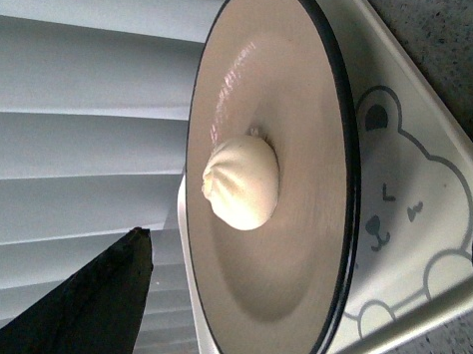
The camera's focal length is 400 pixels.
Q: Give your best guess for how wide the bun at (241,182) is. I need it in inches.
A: 1.8 inches.
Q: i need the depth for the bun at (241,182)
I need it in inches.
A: 8.6 inches.
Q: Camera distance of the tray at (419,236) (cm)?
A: 16.5 centimeters.
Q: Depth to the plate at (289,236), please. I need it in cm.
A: 21.9 centimeters.
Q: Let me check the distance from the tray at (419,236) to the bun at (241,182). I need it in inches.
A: 3.8 inches.
